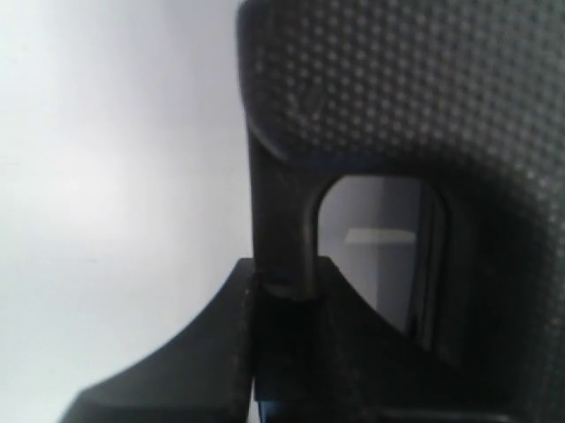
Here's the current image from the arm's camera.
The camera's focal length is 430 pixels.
### Camera distance of point (130, 250)?
0.160 m

### How much distance separates the camera from point (280, 30)?
0.069 m

### Give me the direct distance from point (138, 226) to point (130, 250).
0.011 m

### Depth of point (484, 47) from the viewer?
0.068 m

### Need depth of point (380, 227) from the camera.
0.144 m

